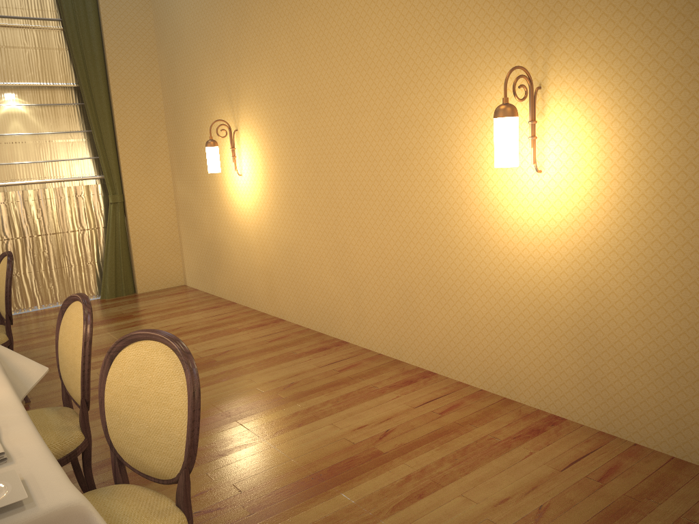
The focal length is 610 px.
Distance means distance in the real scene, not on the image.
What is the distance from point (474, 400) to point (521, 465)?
738mm

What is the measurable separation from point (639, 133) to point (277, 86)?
119 inches

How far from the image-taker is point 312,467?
2838mm

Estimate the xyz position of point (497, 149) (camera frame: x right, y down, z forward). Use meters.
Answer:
(0.69, -0.53, 2.83)

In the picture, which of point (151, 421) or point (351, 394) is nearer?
point (151, 421)

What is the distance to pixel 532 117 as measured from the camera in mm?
2938

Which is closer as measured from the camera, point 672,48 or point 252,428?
point 672,48

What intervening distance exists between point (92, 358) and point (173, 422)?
3.28m

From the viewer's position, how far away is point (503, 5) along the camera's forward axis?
10.0 ft

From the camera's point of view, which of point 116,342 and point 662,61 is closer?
point 116,342

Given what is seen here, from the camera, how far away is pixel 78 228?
6.59 metres

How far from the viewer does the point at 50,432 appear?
228cm

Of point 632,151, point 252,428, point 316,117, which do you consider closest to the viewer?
point 632,151

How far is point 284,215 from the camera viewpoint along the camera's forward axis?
16.7ft

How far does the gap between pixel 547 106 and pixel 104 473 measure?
9.14ft

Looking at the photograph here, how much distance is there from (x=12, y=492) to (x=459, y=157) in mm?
2763

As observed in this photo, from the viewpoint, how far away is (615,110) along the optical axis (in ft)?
8.80

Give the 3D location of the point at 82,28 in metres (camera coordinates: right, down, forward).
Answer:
(-2.75, -2.41, 6.24)

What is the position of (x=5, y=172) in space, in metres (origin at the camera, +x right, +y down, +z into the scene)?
(-3.50, -0.91, 6.15)

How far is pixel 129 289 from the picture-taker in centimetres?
684

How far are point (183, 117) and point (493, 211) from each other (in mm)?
4197

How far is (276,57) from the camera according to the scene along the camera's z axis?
480cm

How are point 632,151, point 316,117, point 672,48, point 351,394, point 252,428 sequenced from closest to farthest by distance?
point 672,48 < point 632,151 < point 252,428 < point 351,394 < point 316,117
